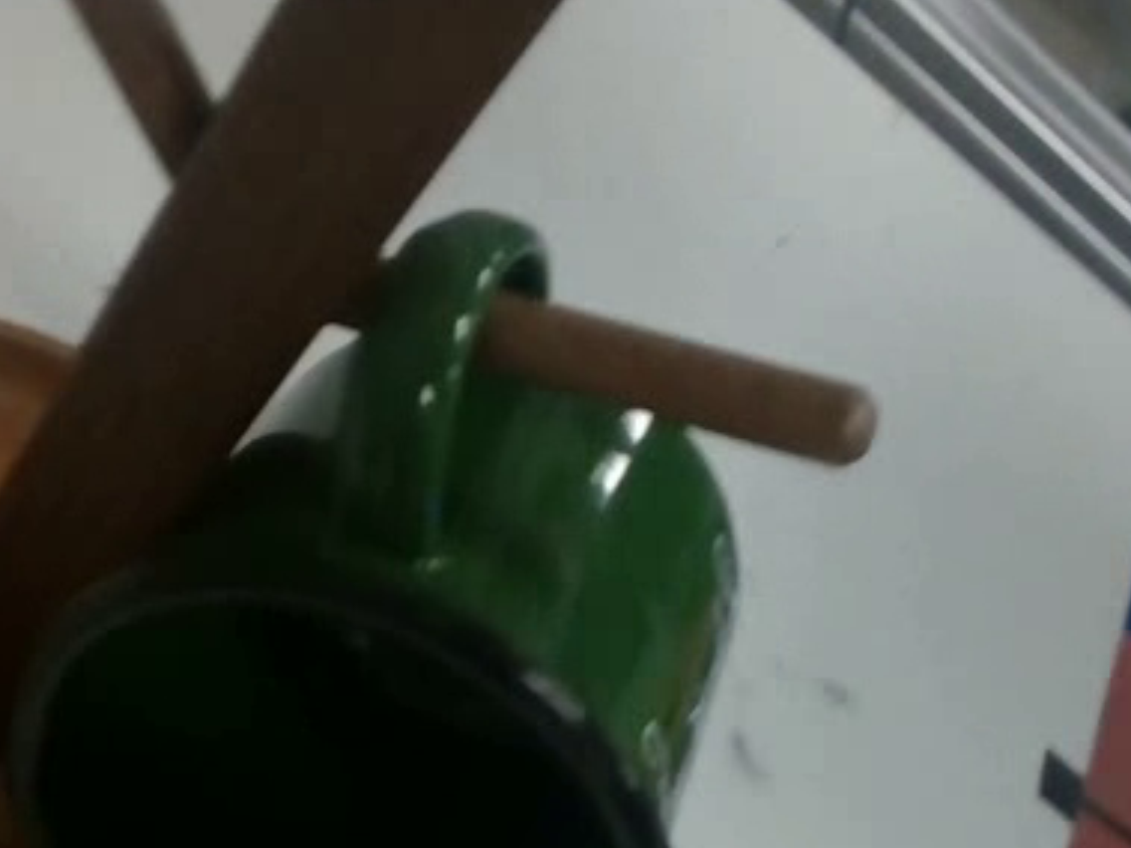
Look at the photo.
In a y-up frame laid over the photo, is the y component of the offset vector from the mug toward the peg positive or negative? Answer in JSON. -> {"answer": "positive"}
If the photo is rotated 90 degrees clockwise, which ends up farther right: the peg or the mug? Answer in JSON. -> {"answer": "the peg"}
